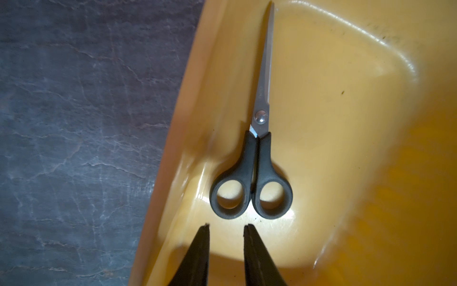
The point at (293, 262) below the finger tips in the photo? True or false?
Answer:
true
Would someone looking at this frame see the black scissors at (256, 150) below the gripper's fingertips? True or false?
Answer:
false
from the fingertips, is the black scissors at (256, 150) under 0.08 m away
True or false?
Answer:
true
